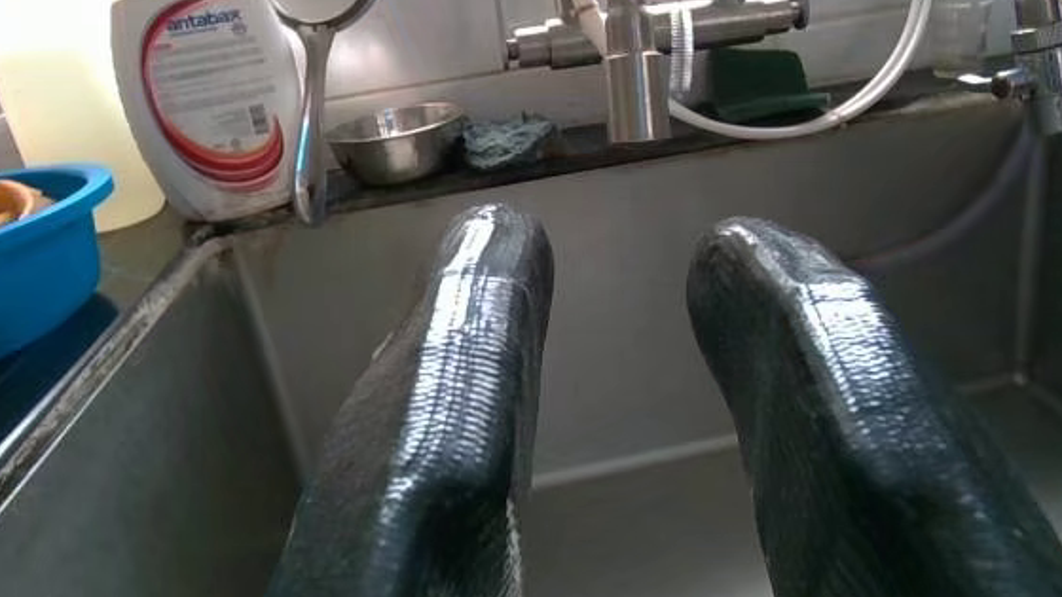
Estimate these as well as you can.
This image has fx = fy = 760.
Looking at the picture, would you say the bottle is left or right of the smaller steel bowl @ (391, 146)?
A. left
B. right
A
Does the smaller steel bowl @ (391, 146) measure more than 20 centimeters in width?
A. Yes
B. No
B
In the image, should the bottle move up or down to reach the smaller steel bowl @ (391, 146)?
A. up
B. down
B
